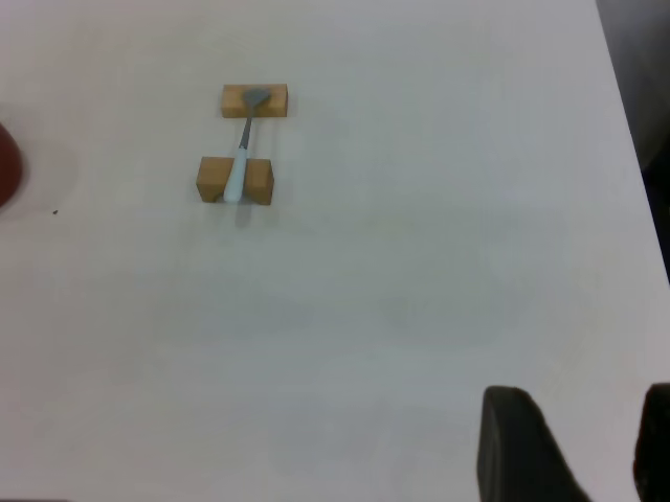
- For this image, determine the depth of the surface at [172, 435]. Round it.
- 18 in
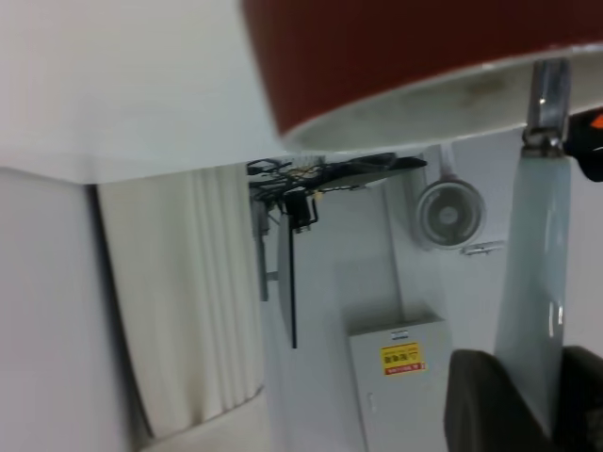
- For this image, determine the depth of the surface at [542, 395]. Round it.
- 5 in
